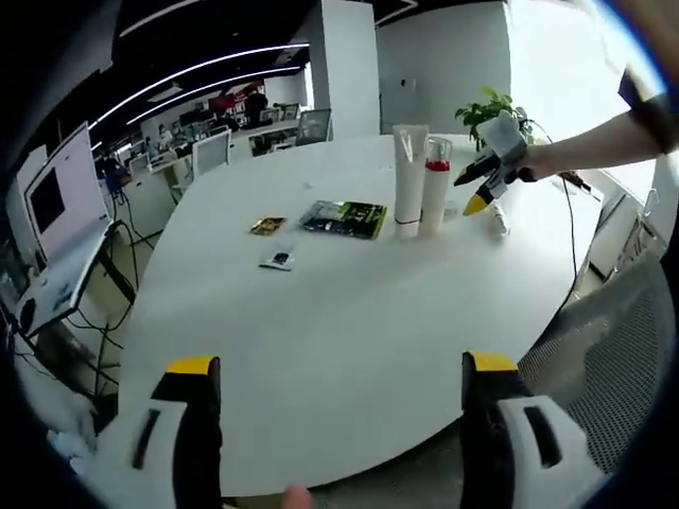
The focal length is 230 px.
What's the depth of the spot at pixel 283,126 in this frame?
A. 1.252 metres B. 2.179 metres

B. 2.179 metres

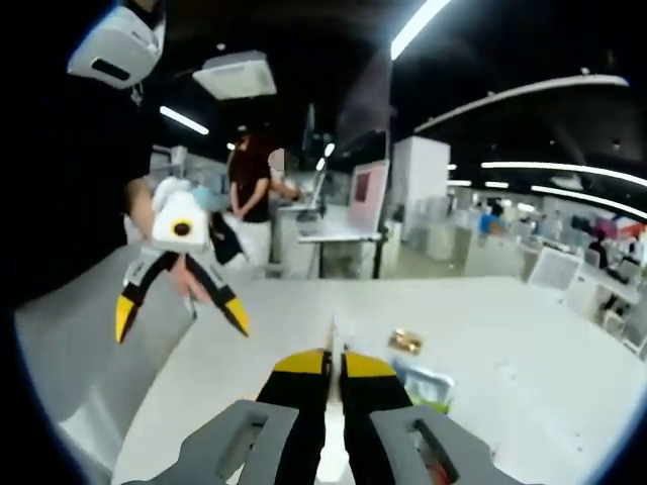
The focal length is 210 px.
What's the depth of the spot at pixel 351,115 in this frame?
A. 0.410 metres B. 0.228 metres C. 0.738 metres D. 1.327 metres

C. 0.738 metres

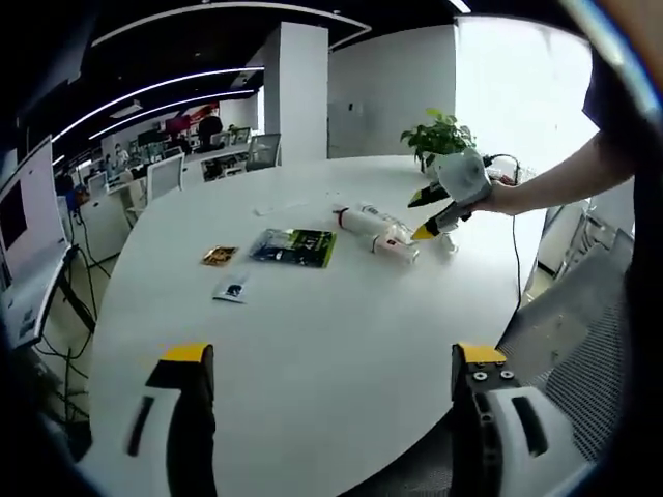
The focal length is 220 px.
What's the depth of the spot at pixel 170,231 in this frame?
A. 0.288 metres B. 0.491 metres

B. 0.491 metres

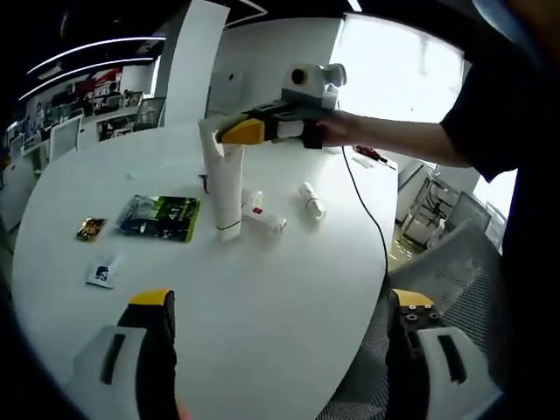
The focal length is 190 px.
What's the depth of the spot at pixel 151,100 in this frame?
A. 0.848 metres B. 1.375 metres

B. 1.375 metres

